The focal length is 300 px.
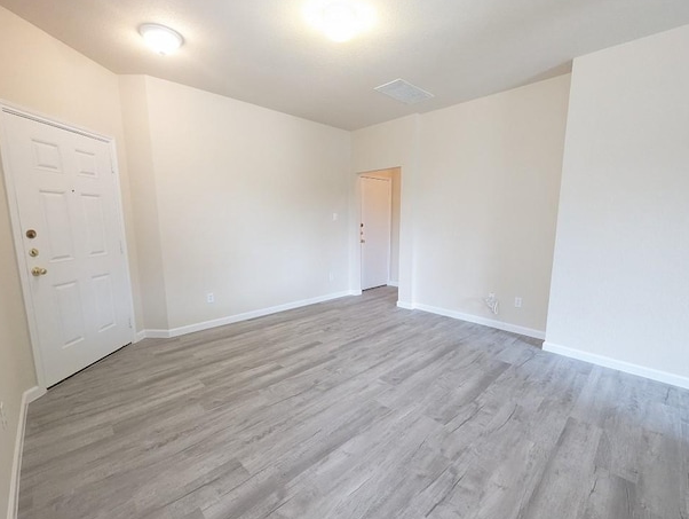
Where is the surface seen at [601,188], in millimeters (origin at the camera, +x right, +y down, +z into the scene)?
(2260, -623, 2577)

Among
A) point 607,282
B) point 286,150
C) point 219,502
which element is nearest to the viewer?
point 219,502

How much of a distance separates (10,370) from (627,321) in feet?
15.1

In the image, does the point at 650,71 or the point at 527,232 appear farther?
the point at 527,232

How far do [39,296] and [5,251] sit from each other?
0.45 meters

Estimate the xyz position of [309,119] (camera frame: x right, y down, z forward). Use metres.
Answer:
(-0.51, -2.07, 4.44)

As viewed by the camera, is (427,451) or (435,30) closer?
(427,451)

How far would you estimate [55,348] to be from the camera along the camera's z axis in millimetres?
2510

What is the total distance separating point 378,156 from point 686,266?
3.63 metres

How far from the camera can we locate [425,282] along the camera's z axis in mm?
4374

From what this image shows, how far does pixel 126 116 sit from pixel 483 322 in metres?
4.69

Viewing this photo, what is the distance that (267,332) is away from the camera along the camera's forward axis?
11.7 feet

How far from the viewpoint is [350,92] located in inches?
134

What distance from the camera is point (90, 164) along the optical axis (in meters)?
2.83

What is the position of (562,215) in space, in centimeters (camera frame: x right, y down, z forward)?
(208, -41, 280)

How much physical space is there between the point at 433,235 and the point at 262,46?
2.96 m

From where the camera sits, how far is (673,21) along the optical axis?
2112mm

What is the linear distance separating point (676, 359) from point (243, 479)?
3.32 metres

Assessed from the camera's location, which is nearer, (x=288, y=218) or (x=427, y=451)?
(x=427, y=451)

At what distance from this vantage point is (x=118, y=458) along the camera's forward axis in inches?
67.7

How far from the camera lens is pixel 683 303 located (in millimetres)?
2286

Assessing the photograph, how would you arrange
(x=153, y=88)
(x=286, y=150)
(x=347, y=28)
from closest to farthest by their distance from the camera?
(x=347, y=28) → (x=153, y=88) → (x=286, y=150)

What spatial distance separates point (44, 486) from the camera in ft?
5.06
